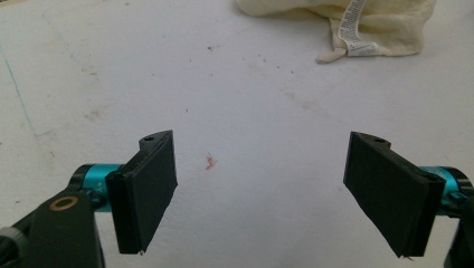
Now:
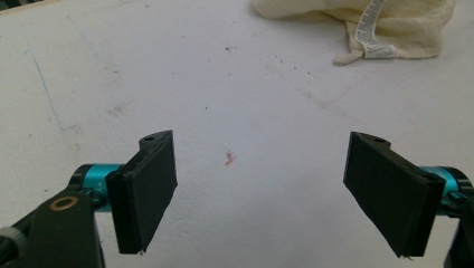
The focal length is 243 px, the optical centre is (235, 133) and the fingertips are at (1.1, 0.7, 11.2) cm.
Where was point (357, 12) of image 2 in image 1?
[340, 9]
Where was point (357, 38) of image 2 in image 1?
[340, 36]
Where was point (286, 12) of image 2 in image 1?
[270, 10]
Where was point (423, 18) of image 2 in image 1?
[404, 15]
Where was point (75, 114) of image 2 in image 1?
[50, 119]
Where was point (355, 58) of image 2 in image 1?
[338, 56]
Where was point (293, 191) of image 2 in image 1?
[275, 195]
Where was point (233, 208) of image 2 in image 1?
[213, 214]
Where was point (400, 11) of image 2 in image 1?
[383, 8]
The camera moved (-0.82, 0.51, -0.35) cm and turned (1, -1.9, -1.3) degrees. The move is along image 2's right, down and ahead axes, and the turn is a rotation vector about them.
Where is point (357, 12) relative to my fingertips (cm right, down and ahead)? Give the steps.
Match in image 1: (340, 9)
Lens distortion: small
With the camera's turn undone = (340, 9) rotated by (-1, 1.9, 1.3) degrees = (352, 15)
Parallax in x = 352 - 357 = -5 px, too small to triangulate
Estimated depth ≈ 27.1 cm
Right of the camera = (x - centre x) × depth / focal length = (357 - 235) × 27.1 / 243 = 13.6 cm
Down from the camera = (y - centre y) × depth / focal length = (12 - 133) × 27.1 / 243 = -13.5 cm
Offset = (right, down, depth) - fingertips = (13.6, -13.5, 27.1) - (1.1, 0.7, 11.2) = (12.5, -14.2, 15.9) cm
Would closing now pinch that exact spot? no
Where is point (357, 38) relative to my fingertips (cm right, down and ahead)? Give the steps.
Match in image 1: (340, 36)
Lens distortion: small
With the camera's turn undone = (340, 36) rotated by (-1, 1.9, 1.3) degrees = (351, 42)
Parallax in x = 351 - 357 = -6 px, too small to triangulate
Estimated depth ≈ 25.1 cm
Right of the camera = (x - centre x) × depth / focal length = (357 - 235) × 25.1 / 243 = 12.6 cm
Down from the camera = (y - centre y) × depth / focal length = (38 - 133) × 25.1 / 243 = -9.8 cm
Offset = (right, down, depth) - fingertips = (12.6, -9.8, 25.1) - (1.1, 0.7, 11.2) = (11.5, -10.5, 13.9) cm
Would closing now pinch that exact spot? no
